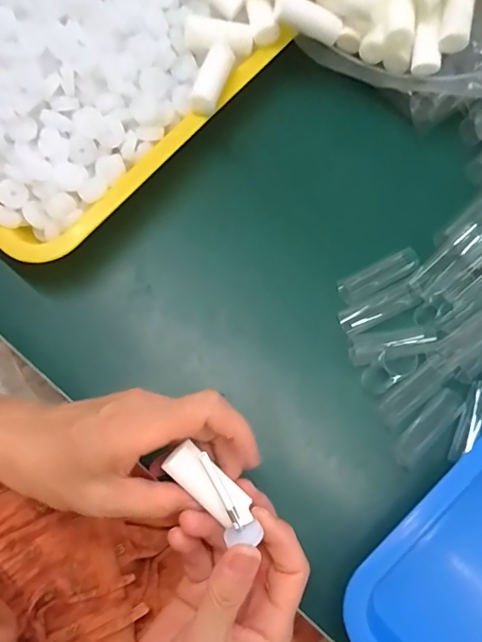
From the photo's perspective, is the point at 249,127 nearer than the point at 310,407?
No

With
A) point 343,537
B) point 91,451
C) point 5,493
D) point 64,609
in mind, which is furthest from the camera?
point 5,493

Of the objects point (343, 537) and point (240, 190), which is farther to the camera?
point (240, 190)

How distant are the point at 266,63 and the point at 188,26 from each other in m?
0.064

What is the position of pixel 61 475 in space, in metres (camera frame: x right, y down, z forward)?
(-0.091, 0.079, 0.231)

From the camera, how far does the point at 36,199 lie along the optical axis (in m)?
0.366

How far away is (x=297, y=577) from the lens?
0.789 ft

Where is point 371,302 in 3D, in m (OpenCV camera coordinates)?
(0.096, -0.012, 0.342)

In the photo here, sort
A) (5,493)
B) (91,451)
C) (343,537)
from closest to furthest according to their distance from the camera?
(91,451), (343,537), (5,493)

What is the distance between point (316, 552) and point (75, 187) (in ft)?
1.024

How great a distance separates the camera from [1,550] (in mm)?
353

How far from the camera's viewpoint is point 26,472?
0.769 ft

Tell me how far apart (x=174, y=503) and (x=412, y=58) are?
0.351 metres

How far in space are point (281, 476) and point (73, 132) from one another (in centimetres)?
29.3

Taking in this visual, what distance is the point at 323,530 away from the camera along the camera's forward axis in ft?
0.995

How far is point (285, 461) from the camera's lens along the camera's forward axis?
0.317 metres

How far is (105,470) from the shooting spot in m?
0.230

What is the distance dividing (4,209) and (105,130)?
3.73 inches

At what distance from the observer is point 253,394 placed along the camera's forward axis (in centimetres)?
32.9

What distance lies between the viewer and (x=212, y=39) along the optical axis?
369mm

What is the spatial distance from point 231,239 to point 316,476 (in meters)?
0.189

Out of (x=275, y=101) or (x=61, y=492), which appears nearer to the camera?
(x=61, y=492)

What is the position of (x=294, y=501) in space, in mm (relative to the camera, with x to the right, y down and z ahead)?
(37, 126, 310)
